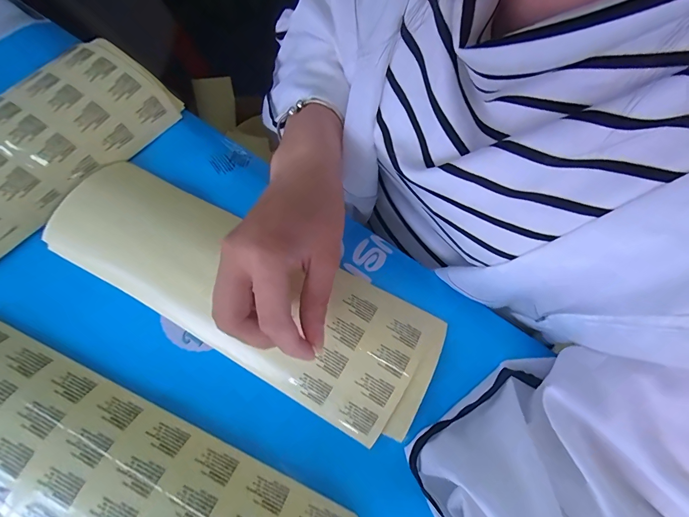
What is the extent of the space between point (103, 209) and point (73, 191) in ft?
0.09

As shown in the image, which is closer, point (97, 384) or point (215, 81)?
point (97, 384)

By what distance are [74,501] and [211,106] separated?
938 mm

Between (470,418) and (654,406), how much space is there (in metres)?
0.10

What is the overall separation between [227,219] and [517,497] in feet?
0.92

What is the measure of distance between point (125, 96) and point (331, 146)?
19.5cm

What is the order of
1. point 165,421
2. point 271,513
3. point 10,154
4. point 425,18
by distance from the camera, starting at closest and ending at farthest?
point 425,18
point 271,513
point 165,421
point 10,154

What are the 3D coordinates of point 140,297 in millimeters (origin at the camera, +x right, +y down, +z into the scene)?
(-158, 30, 268)

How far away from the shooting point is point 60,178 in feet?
0.91

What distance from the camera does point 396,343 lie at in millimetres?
253

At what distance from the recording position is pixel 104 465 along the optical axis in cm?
21.1

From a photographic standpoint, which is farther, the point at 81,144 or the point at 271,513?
the point at 81,144

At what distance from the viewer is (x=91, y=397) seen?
0.23m

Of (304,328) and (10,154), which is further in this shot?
(10,154)

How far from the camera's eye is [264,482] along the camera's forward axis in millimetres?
225

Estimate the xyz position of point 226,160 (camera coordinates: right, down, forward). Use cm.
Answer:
(-11.0, -9.1, 32.0)

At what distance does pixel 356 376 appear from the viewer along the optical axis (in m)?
0.25

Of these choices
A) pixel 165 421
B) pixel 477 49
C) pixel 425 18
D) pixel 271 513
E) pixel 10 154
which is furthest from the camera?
pixel 10 154

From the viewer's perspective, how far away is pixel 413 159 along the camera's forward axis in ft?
0.72

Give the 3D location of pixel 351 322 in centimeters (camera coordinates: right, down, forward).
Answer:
(0.5, 4.7, 25.4)

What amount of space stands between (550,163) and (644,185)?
0.124ft

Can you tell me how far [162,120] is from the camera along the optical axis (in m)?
0.32

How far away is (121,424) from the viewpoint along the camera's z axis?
0.743ft
